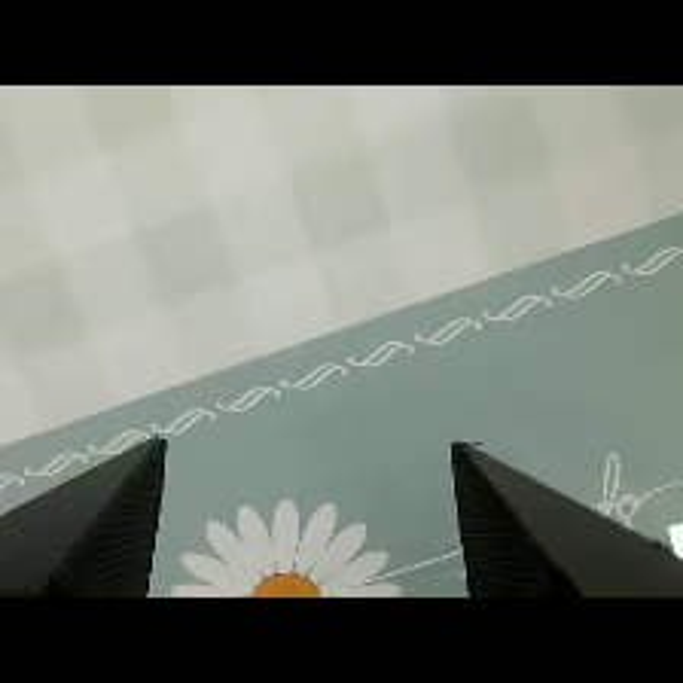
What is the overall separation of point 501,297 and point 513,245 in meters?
0.03

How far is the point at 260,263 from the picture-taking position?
1.153 feet

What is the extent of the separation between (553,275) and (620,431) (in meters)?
0.09

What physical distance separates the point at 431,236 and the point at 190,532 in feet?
0.63

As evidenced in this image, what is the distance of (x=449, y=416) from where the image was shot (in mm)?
365

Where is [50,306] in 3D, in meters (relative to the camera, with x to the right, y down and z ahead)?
(-0.130, -0.023, 0.355)

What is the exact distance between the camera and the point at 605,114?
338mm

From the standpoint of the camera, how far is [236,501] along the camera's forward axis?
14.73 inches

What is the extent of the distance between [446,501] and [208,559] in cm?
12.6

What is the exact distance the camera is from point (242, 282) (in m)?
0.35

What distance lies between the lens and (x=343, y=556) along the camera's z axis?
1.245 feet

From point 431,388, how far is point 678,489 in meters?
0.14

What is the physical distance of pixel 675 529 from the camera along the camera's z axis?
0.37 m

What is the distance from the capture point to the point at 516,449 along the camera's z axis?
1.205 ft

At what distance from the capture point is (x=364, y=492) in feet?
1.22

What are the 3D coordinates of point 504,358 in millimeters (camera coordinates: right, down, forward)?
(91, 2, 359)

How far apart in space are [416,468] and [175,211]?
6.80 inches

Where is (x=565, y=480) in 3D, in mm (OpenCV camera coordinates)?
(125, 64, 370)
